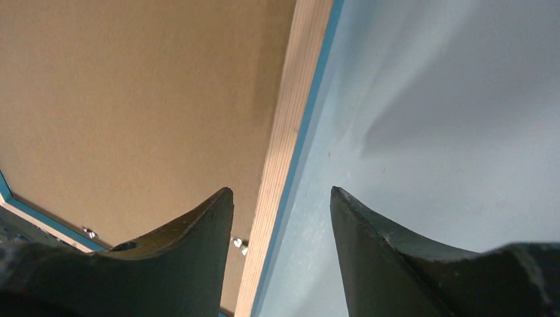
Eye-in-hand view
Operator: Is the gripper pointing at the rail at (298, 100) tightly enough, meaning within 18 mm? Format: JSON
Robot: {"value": false}
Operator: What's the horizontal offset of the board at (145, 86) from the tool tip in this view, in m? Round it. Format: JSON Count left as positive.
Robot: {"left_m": 0.09}
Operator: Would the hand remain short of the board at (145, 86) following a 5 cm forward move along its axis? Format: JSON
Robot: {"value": true}
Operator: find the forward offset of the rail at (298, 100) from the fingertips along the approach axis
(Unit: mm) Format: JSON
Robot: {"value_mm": 27}
